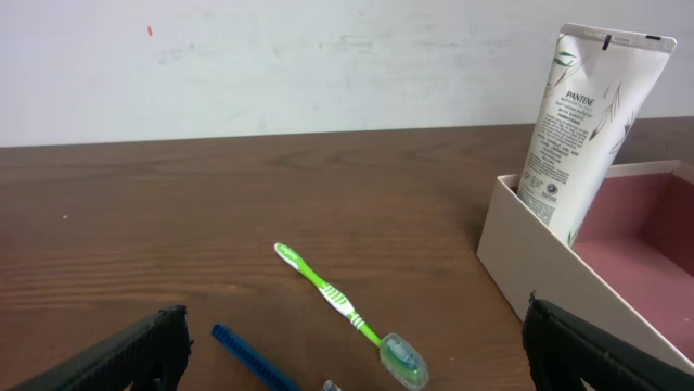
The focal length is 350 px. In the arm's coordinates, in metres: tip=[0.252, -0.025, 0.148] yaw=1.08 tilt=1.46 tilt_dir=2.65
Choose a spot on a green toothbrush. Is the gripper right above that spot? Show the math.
Green toothbrush: pixel (401, 358)
Going straight down, the gripper lands: below the image
Offset right in the image ≈ 0.040 m
Offset up in the image ≈ 0.078 m
Image right, in the arm's axes = (cos(yaw), sin(yaw)) = (cos(1.08), sin(1.08)) = (0.471, 0.882)
Image up, in the arm's axes = (-sin(yaw), cos(yaw)) = (-0.882, 0.471)
Move = offset right × image right + offset up × image up = 0.040 × (0.471, 0.882) + 0.078 × (-0.882, 0.471) = (-0.050, 0.072) m
New position = tip + move = (0.252, -0.025) + (-0.050, 0.072) = (0.202, 0.047) m
Distance to move = √((-0.050)² + 0.072²) = 0.088 m
Lined up (within 0.02 m)? 0.088 ≥ 0.02, so no
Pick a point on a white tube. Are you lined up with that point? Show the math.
White tube: pixel (608, 63)
Going straight down, the gripper lands: below the image
Offset right in the image ≈ 0.155 m
Offset up in the image ≈ 0.156 m
Image right, in the arm's axes = (cos(yaw), sin(yaw)) = (cos(1.08), sin(1.08)) = (0.471, 0.882)
Image up, in the arm's axes = (-sin(yaw), cos(yaw)) = (-0.882, 0.471)
Move = offset right × image right + offset up × image up = 0.155 × (0.471, 0.882) + 0.156 × (-0.882, 0.471) = (-0.065, 0.210) m
New position = tip + move = (0.252, -0.025) + (-0.065, 0.210) = (0.187, 0.185) m
Distance to move = √((-0.065)² + 0.210²) = 0.220 m
Lined up (within 0.02 m)? 0.220 ≥ 0.02, so no
